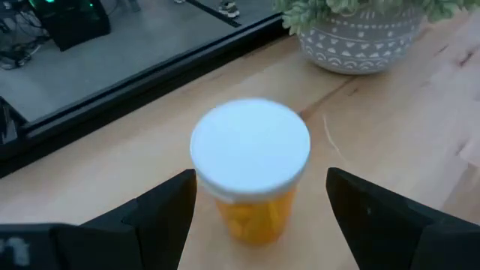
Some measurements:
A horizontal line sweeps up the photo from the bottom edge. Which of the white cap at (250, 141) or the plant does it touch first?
the white cap
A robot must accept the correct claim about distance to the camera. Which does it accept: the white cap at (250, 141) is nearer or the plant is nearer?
the white cap is nearer
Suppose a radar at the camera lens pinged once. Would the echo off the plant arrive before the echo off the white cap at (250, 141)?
no
